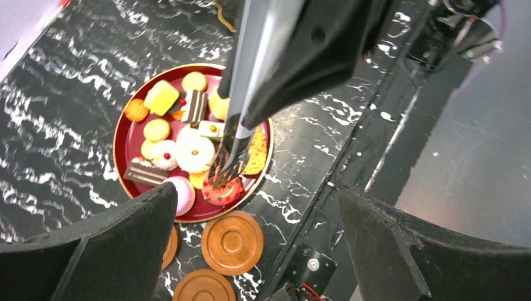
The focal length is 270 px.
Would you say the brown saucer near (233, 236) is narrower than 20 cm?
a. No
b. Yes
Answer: b. Yes
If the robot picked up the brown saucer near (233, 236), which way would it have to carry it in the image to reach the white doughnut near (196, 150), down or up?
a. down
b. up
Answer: b. up
